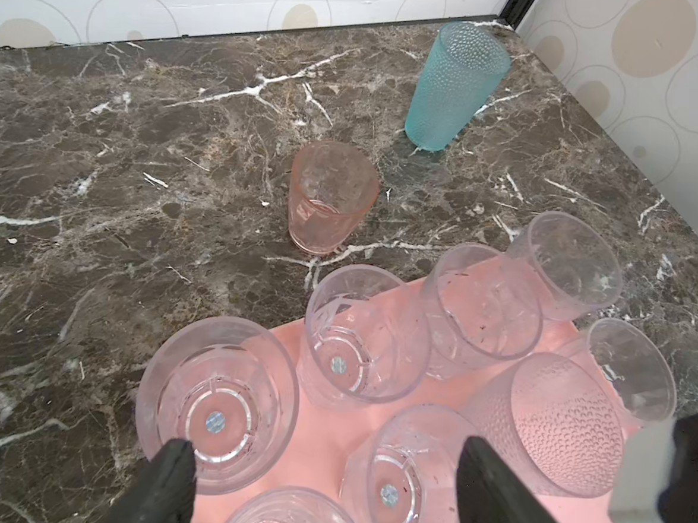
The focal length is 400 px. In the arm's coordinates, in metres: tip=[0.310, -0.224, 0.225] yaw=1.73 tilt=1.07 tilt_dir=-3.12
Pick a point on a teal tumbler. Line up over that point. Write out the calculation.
Teal tumbler: pixel (468, 63)
Going straight down, the gripper lands at: (258, 498)
Gap right in the image ≈ 0.179 m
Gap up in the image ≈ 0.348 m
Image right, in the arm's axes = (cos(yaw), sin(yaw)) = (cos(1.73), sin(1.73)) = (-0.159, 0.987)
Image up, in the arm's axes = (-sin(yaw), cos(yaw)) = (-0.987, -0.159)
Move = gap right · image right + gap up · image up = 0.179 · (-0.159, 0.987) + 0.348 · (-0.987, -0.159) = (-0.372, 0.121) m
New position = tip + move = (0.310, -0.224) + (-0.372, 0.121) = (-0.062, -0.103) m
Length of the move = √((-0.372)² + 0.121²) = 0.391 m
Already lined up (within 0.02 m)? 0.391 ≥ 0.02, so no
